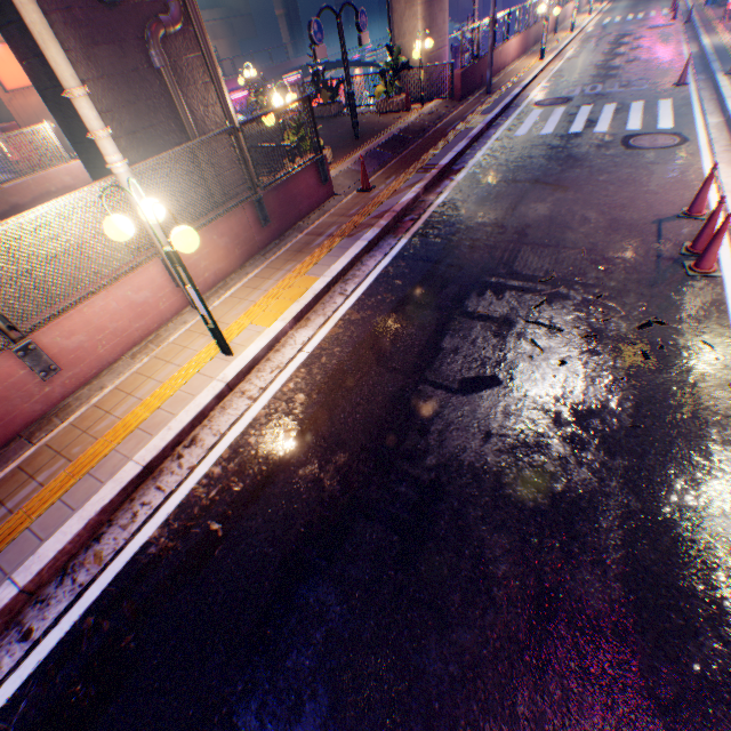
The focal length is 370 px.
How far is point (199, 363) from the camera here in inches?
211

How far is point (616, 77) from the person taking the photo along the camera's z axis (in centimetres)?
1501

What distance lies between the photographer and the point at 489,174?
31.3ft

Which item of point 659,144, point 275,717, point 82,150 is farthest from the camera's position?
point 659,144

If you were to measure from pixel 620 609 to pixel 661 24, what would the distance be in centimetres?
3548

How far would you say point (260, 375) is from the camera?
208 inches

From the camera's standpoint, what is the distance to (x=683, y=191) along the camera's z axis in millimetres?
7211

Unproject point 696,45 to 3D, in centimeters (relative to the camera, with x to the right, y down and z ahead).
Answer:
(1529, -1482, 1691)

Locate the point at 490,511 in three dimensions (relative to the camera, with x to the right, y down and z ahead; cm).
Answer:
(117, 136, 341)

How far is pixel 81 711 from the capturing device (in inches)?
111

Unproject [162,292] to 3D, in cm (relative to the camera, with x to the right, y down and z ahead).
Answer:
(-338, -121, 609)

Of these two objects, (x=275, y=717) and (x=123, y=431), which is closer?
(x=275, y=717)

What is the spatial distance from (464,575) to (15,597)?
13.4 ft

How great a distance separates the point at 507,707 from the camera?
2.47 metres

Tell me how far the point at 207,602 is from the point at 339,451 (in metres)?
1.82

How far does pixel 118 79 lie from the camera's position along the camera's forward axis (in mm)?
6121

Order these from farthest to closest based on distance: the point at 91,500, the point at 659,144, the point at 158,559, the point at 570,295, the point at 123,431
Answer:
1. the point at 659,144
2. the point at 570,295
3. the point at 123,431
4. the point at 91,500
5. the point at 158,559

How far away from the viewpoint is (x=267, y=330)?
571 centimetres

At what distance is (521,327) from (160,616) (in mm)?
5226

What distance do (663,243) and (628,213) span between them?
4.16 feet

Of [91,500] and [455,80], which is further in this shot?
[455,80]

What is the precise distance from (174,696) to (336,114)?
19.5m

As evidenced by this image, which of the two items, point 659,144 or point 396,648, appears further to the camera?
point 659,144
